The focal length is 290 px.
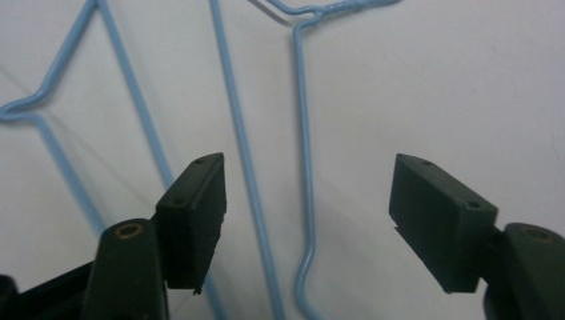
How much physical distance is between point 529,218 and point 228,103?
174mm

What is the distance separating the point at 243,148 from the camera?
0.15 m

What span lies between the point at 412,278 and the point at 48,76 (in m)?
0.22

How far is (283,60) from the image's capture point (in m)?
0.17

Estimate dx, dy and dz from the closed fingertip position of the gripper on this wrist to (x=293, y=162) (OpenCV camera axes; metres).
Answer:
(-0.002, -0.005, 0.043)

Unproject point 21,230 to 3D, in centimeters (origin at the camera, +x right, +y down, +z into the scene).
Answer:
(-12.3, 3.3, 13.6)

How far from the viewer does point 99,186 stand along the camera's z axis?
0.473ft

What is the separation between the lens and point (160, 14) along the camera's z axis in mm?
180

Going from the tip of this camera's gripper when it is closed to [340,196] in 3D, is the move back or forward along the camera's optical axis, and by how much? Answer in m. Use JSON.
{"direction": "forward", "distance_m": 0.038}

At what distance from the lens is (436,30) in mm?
190

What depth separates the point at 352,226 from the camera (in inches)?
5.75

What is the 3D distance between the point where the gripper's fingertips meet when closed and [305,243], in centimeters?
4.6

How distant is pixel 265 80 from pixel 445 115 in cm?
10.8

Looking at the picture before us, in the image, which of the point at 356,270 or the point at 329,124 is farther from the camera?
the point at 329,124

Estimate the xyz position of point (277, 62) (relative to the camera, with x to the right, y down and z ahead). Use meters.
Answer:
(-0.002, -0.059, 0.174)

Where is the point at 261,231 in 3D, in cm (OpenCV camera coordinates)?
(-1.0, 3.5, 14.1)

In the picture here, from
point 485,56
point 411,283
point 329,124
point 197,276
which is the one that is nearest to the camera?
point 197,276

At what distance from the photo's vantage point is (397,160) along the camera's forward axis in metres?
0.09

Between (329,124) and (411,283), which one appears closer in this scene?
(411,283)

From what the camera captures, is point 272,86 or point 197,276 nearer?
point 197,276

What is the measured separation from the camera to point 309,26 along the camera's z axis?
0.604 ft

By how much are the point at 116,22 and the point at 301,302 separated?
19.0 centimetres

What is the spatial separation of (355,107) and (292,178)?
0.186 feet

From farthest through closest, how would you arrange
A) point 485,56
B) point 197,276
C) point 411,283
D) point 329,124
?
1. point 485,56
2. point 329,124
3. point 411,283
4. point 197,276

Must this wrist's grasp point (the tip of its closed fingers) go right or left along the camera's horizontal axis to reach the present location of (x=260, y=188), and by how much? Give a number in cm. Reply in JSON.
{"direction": "left", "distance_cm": 2.0}

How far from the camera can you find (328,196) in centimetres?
15.0

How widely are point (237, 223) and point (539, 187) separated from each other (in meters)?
0.17
